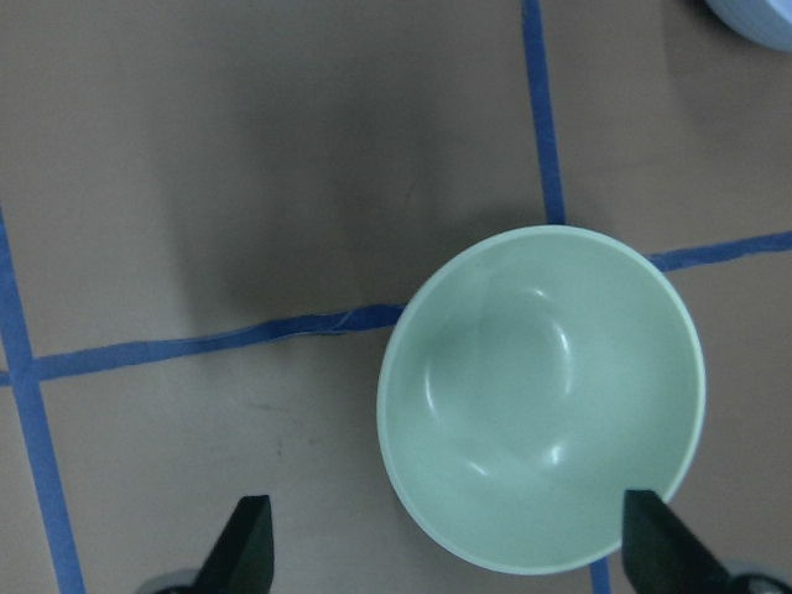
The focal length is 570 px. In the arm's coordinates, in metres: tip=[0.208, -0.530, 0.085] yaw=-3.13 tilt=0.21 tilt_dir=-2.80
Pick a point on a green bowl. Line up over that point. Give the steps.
Green bowl: pixel (540, 395)
Spot straight below the gripper: (389, 425)
Gap right in the picture: about 0.066 m
Gap up in the picture: about 0.010 m
Picture right, in the arm's axes = (cos(yaw), sin(yaw)) = (cos(-3.13), sin(-3.13)) = (-1.000, -0.012)
Picture up, in the arm's axes = (-sin(yaw), cos(yaw)) = (0.012, -1.000)
Move = gap right * picture right + gap up * picture up = 0.066 * (-1.000, -0.012) + 0.010 * (0.012, -1.000) = (-0.066, -0.011) m
New position = tip + move = (0.208, -0.530) + (-0.066, -0.011) = (0.142, -0.541) m
Length of the move = sqrt((-0.066)^2 + (-0.011)^2) = 0.067 m
Lined up already (within 0.02 m)? 0.067 >= 0.02, so no
